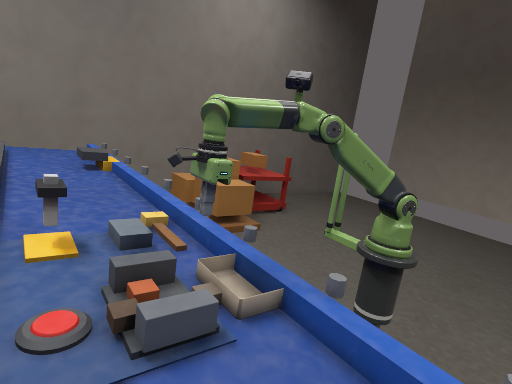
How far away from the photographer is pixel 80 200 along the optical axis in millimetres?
1289

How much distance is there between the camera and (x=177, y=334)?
52.8cm

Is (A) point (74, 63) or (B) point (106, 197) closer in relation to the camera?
(B) point (106, 197)

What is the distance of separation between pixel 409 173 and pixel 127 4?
7447mm

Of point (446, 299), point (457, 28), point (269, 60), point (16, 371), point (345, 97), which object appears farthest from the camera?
point (457, 28)

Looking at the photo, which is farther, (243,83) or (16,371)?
(243,83)

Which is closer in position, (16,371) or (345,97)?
(16,371)

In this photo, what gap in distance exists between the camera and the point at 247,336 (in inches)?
23.88

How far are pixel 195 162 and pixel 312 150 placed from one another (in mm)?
6176

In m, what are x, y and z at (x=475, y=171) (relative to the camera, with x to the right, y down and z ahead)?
(4.986, -0.466, 7.244)

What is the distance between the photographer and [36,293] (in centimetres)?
63.5

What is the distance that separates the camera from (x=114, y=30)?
4.046 m

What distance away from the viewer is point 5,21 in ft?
11.252

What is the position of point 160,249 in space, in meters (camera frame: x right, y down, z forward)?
(-0.280, 0.169, 0.936)

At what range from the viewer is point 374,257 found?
879 millimetres

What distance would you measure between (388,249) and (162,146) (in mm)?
4364

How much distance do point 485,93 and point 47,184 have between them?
870.3 cm

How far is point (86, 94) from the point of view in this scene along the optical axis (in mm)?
4037

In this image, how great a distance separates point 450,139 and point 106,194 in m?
8.297

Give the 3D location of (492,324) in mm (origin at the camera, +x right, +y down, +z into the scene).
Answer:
(1845, 1034, 2487)

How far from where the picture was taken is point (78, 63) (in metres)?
3.907

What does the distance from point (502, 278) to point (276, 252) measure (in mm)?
2521

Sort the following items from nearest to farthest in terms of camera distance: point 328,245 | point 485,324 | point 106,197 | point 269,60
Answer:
1. point 106,197
2. point 485,324
3. point 328,245
4. point 269,60
